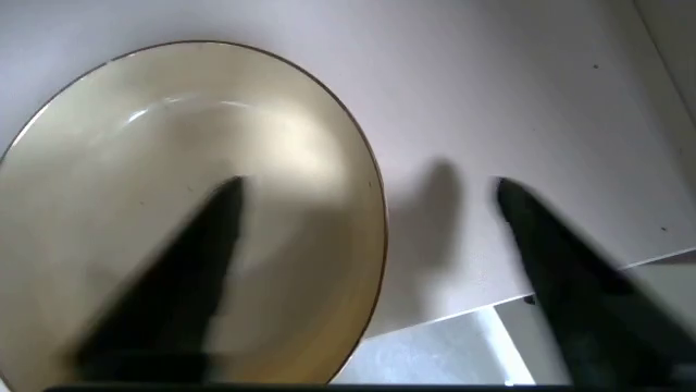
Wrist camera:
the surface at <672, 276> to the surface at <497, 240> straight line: 4 inches.
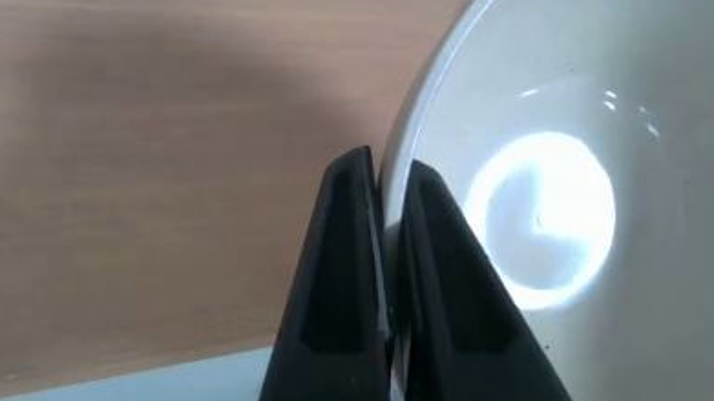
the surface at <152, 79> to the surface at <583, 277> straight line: 7 inches.
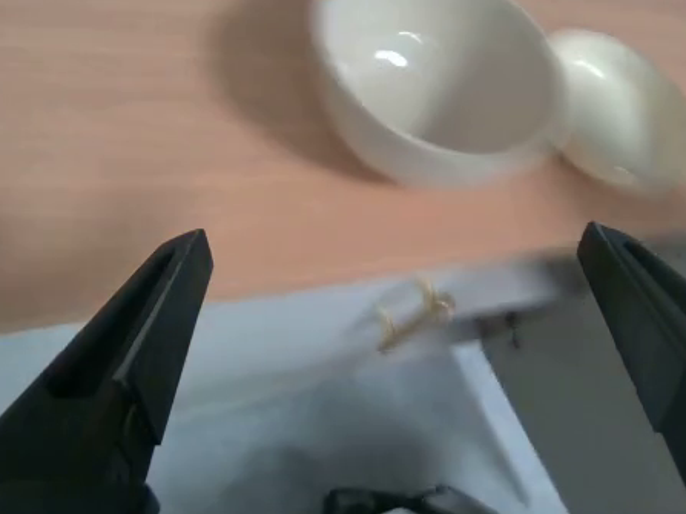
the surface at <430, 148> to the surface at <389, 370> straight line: 36 inches.
